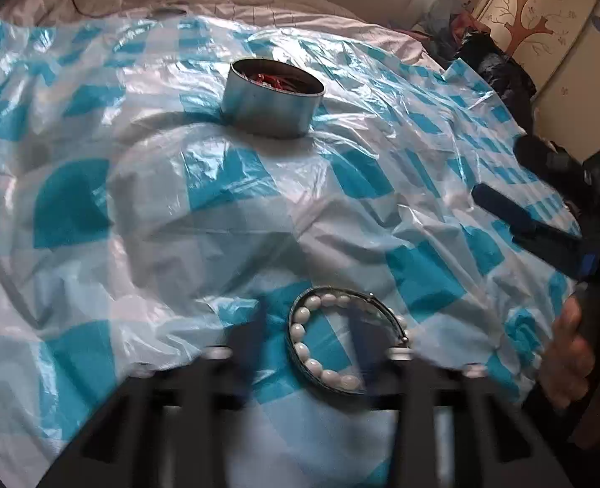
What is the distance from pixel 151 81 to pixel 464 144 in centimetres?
48.8

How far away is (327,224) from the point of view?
0.166 m

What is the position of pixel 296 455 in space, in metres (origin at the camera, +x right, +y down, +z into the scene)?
(-0.002, 0.089, 0.082)

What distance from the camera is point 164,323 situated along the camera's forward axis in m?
0.107

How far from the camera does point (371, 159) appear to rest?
227mm

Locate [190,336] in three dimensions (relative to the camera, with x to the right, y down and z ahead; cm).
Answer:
(-5.1, 4.3, 10.8)

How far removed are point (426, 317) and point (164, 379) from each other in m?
0.156

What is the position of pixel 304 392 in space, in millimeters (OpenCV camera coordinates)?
(2, 70, 107)

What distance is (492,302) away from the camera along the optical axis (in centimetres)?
17.6

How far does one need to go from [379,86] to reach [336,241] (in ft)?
1.267

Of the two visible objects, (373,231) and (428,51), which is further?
(428,51)

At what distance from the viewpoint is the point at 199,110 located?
0.200 meters

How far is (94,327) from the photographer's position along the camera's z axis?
0.086 meters

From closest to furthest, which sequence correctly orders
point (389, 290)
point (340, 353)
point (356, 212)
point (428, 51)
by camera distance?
point (340, 353) < point (389, 290) < point (356, 212) < point (428, 51)

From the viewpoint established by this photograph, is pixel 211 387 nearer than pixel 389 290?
Yes

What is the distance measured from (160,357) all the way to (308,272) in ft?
0.300

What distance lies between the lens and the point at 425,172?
26.7 cm

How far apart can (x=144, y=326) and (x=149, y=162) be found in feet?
0.354

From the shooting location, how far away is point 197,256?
132 mm

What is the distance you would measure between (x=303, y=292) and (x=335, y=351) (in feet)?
0.122

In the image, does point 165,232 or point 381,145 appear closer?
point 165,232

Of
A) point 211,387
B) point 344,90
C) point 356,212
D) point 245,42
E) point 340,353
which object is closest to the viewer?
point 211,387

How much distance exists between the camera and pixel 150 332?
0.324 feet
